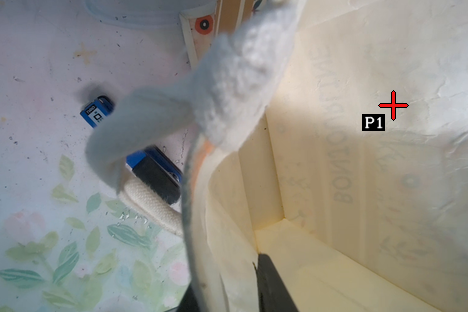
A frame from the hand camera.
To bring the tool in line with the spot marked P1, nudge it right.
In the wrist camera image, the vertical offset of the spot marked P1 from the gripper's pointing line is 1.1 inches up.
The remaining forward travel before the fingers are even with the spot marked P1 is 4.8 inches.
